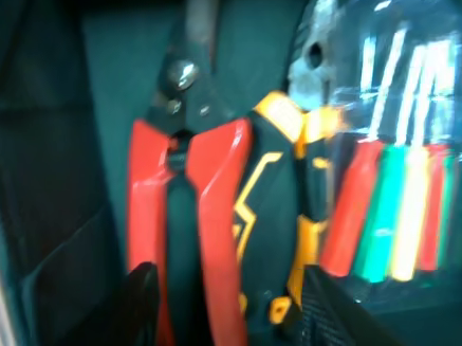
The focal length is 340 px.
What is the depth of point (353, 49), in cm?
13.5
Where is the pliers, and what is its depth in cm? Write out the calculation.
Pixel: (190, 140)
Opposite edges: (130, 153), (246, 156)
Size in pixels = √((246 − 130)² + (156 − 153)²) = 116 px
Real size ≈ 4.7 cm
Depth = focal length × real size ÷ size in pixels = 340 × 4.7 ÷ 116 = 13.8 cm
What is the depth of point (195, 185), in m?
0.13
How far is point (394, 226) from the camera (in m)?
0.13
